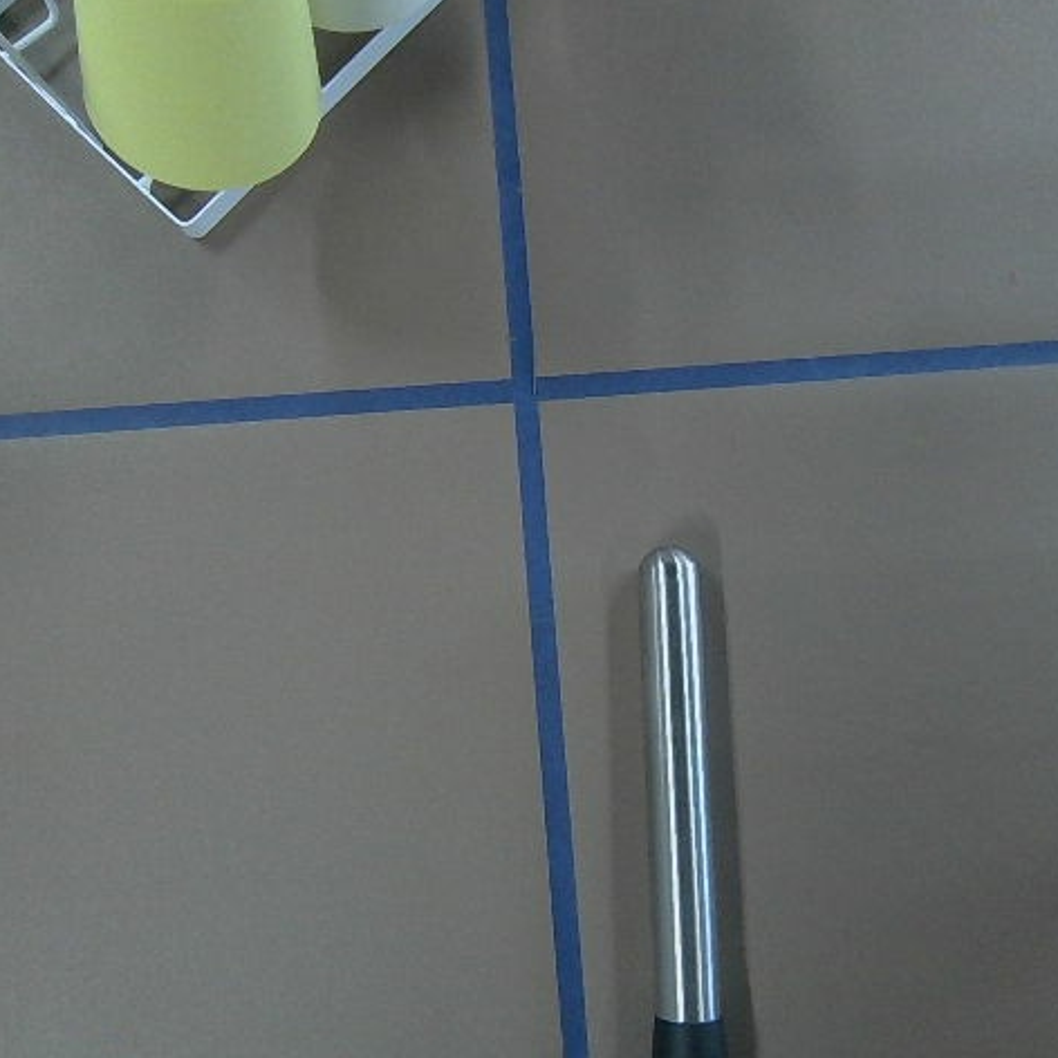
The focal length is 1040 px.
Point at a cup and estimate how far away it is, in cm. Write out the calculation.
Pixel: (200, 70)
Endpoints: (84, 86), (319, 86)
Size in pixels = 319 - 84 = 235 px
Actual size ≈ 7.2 cm
Distance from the camera = focal length * actual size / size in pixels = 1040 * 7.2 / 235 = 31.9 cm
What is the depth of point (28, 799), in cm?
40.5
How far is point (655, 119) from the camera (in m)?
0.437
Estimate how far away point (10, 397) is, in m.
0.420
